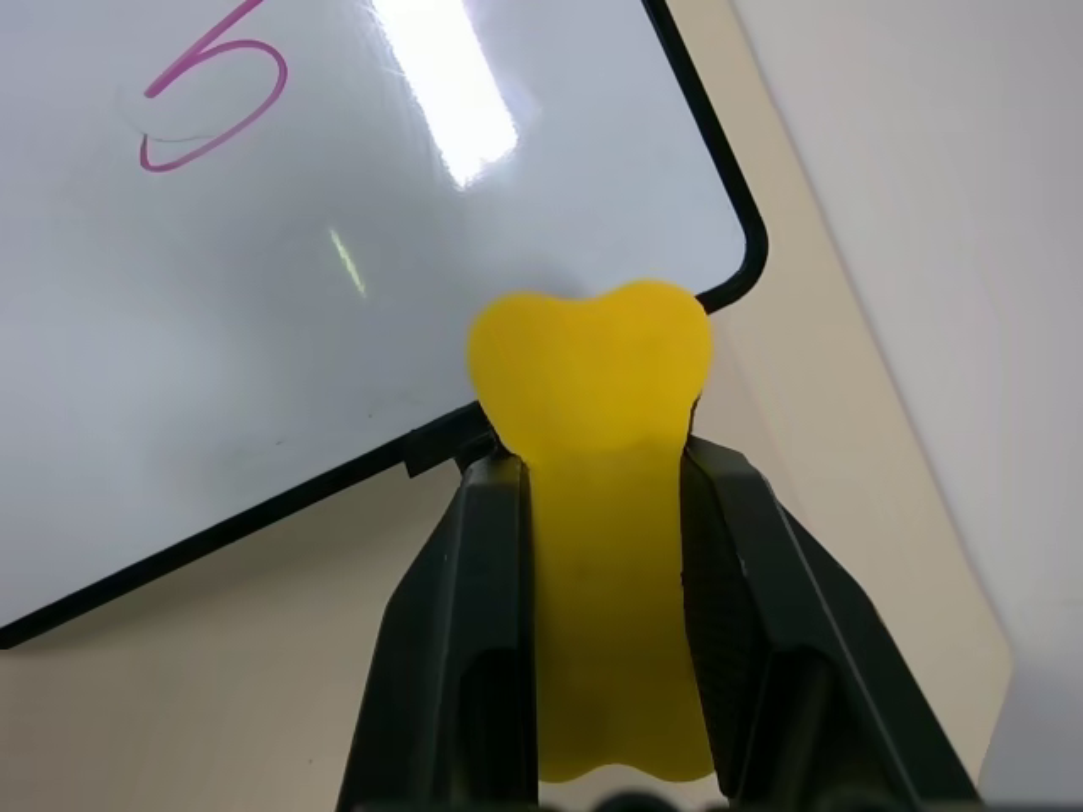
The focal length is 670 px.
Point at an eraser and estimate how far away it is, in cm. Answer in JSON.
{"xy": [589, 481], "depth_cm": 8.6}
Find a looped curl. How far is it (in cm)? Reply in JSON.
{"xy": [205, 105], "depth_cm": 14.2}
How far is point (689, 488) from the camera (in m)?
0.08
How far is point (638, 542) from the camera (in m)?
0.09
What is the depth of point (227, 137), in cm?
14.2
